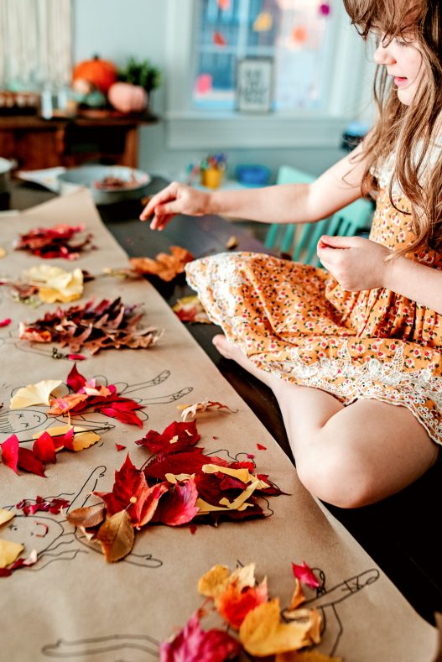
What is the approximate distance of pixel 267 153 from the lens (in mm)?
3668

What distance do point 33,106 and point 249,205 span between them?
1951 mm

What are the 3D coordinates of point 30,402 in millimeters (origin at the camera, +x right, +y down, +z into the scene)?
(-244, 91, 775)

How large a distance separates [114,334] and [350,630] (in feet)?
1.86

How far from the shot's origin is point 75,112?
2.78 metres

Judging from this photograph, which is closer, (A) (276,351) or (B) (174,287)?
(A) (276,351)

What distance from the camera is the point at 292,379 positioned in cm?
83

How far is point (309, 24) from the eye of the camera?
3563 mm

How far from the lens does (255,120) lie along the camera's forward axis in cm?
352

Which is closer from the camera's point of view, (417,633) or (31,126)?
(417,633)

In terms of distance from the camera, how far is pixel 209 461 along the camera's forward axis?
0.69 meters

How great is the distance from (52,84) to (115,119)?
0.44 m

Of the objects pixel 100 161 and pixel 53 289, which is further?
pixel 100 161

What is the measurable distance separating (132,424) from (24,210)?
0.91 metres

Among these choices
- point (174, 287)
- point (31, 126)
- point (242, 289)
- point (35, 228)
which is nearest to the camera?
point (242, 289)

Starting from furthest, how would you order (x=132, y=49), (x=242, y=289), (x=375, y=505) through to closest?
(x=132, y=49) → (x=242, y=289) → (x=375, y=505)

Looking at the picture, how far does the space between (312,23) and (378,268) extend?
328cm

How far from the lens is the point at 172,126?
3.33 metres

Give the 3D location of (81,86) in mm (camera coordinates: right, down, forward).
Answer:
(-656, -1151, 2781)

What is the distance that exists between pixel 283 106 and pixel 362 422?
340 centimetres

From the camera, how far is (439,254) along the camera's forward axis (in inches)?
36.2

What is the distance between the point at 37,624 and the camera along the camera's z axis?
49 centimetres

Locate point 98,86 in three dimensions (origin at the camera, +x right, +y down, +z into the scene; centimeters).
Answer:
(-59, -119, 287)
